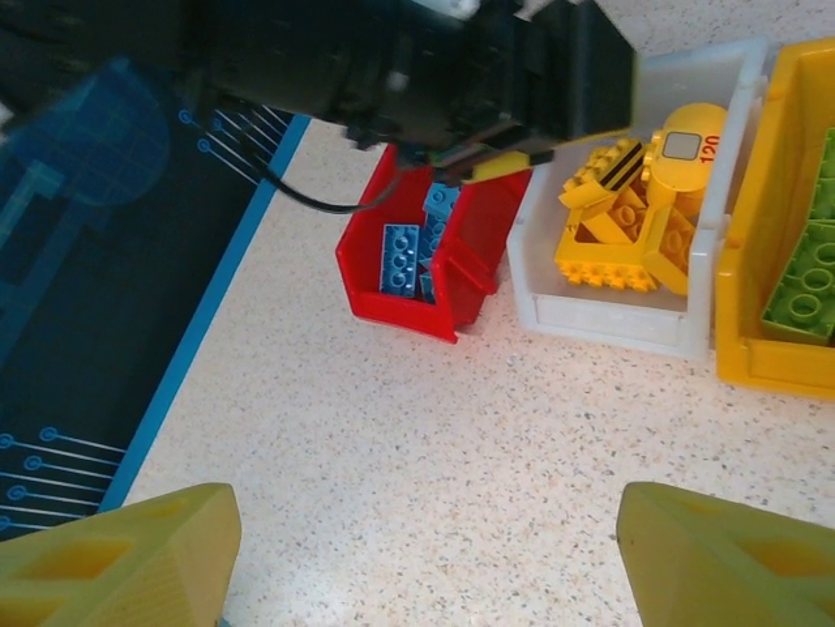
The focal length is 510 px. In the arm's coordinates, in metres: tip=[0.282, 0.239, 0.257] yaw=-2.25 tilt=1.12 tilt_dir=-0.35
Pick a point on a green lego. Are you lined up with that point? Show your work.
Green lego: pixel (799, 316)
Spot straight below the gripper: (692, 591)
Gap right in the picture ≈ 0.090 m
Gap up in the picture ≈ 0.119 m
Picture right, in the arm's axes = (cos(yaw), sin(yaw)) = (cos(-2.25), sin(-2.25)) = (-0.628, -0.778)
Picture up, in the arm's axes = (-sin(yaw), cos(yaw)) = (0.778, -0.628)
Move = gap right · picture right + gap up · picture up = 0.090 · (-0.628, -0.778) + 0.119 · (0.778, -0.628) = (0.036, -0.145) m
Target = tip + move = (0.282, 0.239) + (0.036, -0.145) = (0.318, 0.094) m
Length of the move = √(0.036² + (-0.145)²) = 0.149 m
Lined up (within 0.02 m)? 0.149 ≥ 0.02, so no
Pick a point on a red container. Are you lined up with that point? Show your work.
Red container: pixel (467, 255)
Spot straight below the gripper: (692, 591)
Gap right in the picture ≈ -0.084 m
Gap up in the picture ≈ 0.222 m
Picture right, in the arm's axes = (cos(yaw), sin(yaw)) = (cos(-2.25), sin(-2.25)) = (-0.628, -0.778)
Picture up, in the arm's axes = (-sin(yaw), cos(yaw)) = (0.778, -0.628)
Move = gap right · picture right + gap up · picture up = -0.084 · (-0.628, -0.778) + 0.222 · (0.778, -0.628) = (0.225, -0.074) m
Target = tip + move = (0.282, 0.239) + (0.225, -0.074) = (0.507, 0.165) m
Length of the move = √(0.225² + (-0.074)²) = 0.237 m
Lined up (within 0.02 m)? 0.237 ≥ 0.02, so no
